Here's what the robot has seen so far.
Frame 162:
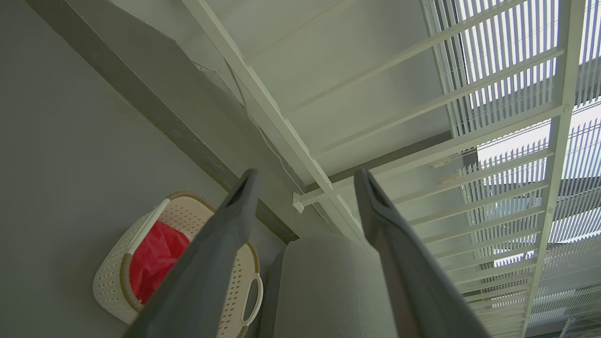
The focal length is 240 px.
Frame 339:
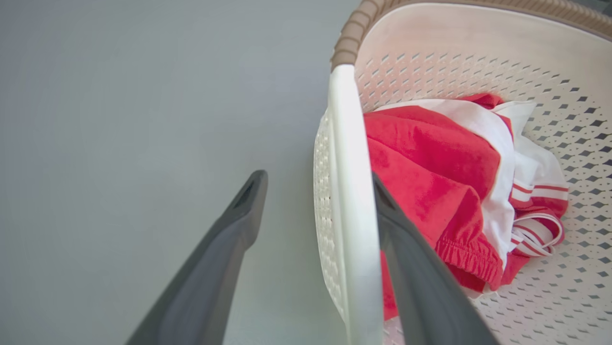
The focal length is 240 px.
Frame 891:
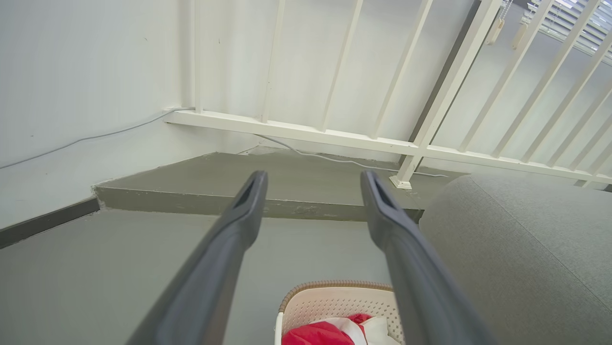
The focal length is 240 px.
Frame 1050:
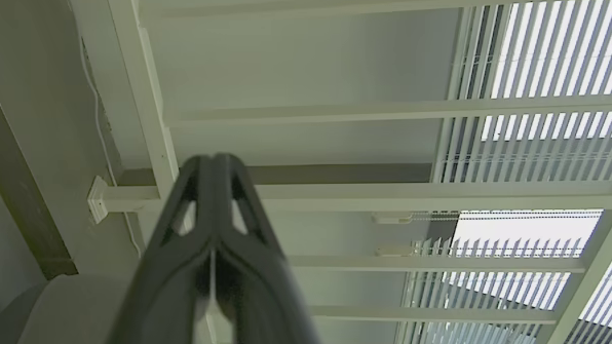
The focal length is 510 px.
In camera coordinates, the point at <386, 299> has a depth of 140 centimetres.
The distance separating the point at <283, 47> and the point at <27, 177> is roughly 59 centimetres.
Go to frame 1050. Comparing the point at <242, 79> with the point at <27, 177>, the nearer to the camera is the point at <27, 177>.
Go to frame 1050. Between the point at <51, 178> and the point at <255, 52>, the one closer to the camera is the point at <51, 178>.
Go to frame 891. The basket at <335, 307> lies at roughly 49 centimetres from the camera.
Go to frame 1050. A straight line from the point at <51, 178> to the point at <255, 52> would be 51 centimetres long.
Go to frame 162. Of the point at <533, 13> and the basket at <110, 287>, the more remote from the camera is the point at <533, 13>.
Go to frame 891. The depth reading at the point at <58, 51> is 42 centimetres.
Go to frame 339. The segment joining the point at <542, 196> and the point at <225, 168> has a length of 29 centimetres.
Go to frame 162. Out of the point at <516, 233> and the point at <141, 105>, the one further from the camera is the point at <516, 233>.
